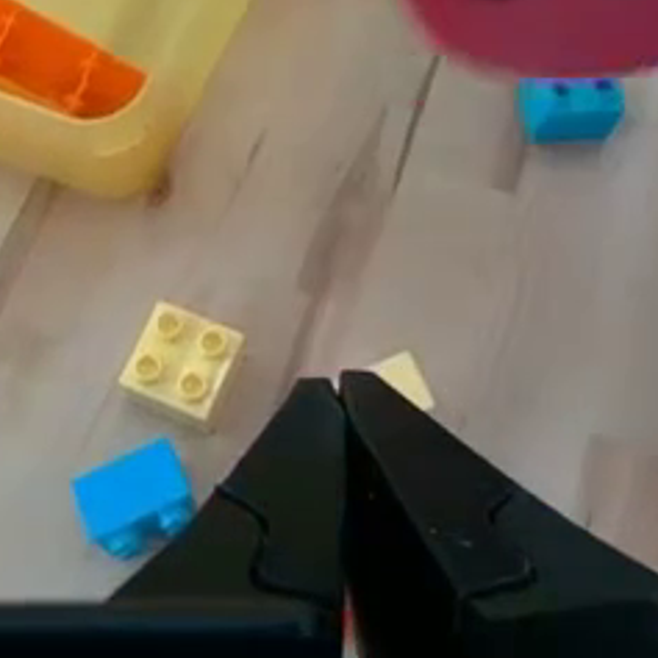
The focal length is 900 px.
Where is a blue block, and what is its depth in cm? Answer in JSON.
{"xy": [131, 495], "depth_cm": 26.4}
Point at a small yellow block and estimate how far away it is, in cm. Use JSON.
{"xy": [187, 345], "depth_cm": 29.8}
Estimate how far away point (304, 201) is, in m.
0.341
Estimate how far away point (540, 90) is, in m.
0.339
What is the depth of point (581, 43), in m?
0.217
